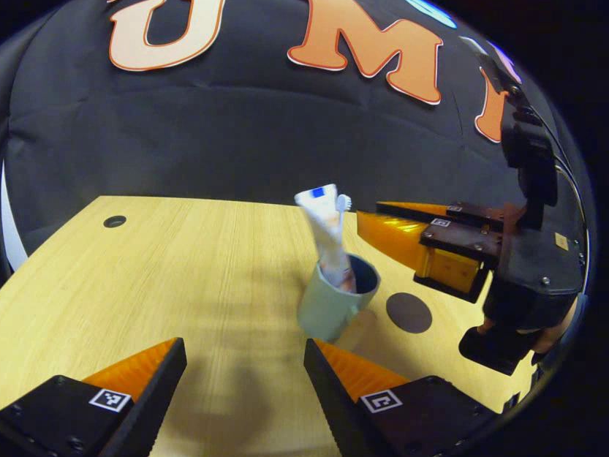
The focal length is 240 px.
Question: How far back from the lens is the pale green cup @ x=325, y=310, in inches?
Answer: about 10.1 inches

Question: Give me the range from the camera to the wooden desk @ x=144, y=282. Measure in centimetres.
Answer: about 30.1 centimetres

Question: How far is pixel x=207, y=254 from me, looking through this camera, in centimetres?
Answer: about 40.5 centimetres

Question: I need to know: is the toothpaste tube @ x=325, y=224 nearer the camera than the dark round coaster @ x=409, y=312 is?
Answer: yes

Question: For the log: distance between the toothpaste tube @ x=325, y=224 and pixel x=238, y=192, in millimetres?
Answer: about 410 millimetres

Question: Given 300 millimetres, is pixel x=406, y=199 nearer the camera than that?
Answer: no

